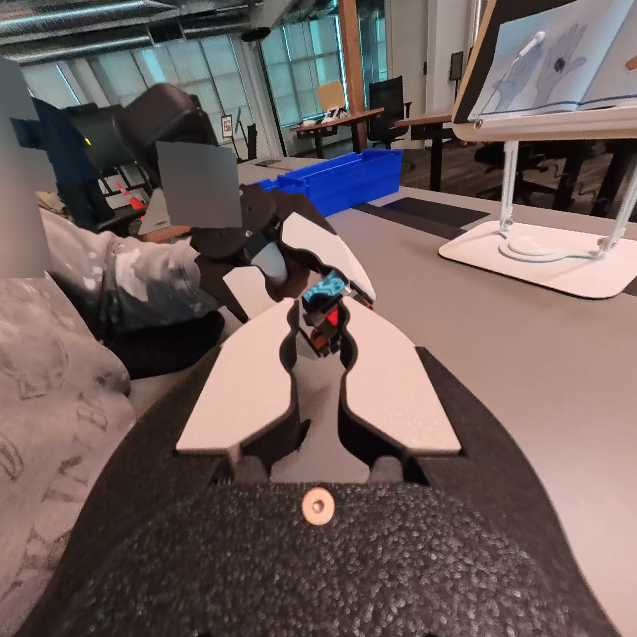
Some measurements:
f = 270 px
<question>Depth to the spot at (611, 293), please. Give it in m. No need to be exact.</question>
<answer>0.30 metres</answer>
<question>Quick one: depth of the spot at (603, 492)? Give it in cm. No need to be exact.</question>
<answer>17 centimetres</answer>
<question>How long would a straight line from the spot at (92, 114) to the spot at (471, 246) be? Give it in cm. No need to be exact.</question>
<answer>649 centimetres</answer>
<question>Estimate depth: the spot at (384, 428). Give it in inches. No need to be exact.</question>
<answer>3 inches</answer>
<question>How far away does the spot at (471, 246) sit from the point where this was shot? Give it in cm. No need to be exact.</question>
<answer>45 centimetres</answer>
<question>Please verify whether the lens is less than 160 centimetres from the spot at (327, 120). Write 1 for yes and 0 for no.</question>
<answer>0</answer>
